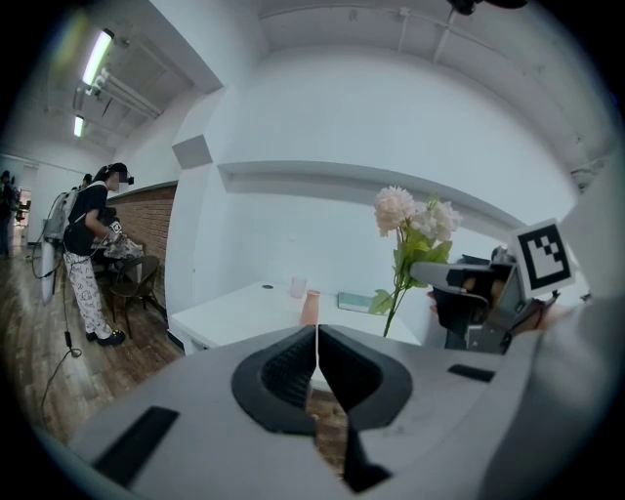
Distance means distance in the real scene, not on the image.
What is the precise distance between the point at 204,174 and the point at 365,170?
1.048m

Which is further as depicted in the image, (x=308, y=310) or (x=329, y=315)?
(x=329, y=315)

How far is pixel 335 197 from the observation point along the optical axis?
34.03 inches

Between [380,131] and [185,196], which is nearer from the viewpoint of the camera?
[380,131]

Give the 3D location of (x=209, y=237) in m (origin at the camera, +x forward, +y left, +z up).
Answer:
(0.906, 0.732, 0.080)

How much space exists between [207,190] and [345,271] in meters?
1.040

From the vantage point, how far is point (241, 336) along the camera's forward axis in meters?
0.352

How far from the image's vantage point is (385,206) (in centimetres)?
18.1

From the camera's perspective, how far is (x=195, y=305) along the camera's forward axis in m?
0.828

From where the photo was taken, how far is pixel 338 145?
2.319 ft

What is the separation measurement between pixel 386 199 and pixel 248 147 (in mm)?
998

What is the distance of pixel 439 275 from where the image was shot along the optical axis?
0.136 metres

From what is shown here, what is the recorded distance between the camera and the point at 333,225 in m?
0.864

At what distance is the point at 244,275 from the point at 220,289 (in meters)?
0.268

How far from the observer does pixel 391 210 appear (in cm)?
17.9

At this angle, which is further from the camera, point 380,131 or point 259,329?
point 380,131

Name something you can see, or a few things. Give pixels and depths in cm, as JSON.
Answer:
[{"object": "flowers", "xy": [415, 220], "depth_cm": 15.5}, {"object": "vase", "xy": [311, 308], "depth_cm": 45.2}]

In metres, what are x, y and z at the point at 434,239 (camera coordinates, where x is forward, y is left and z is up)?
(0.155, -0.151, 0.012)
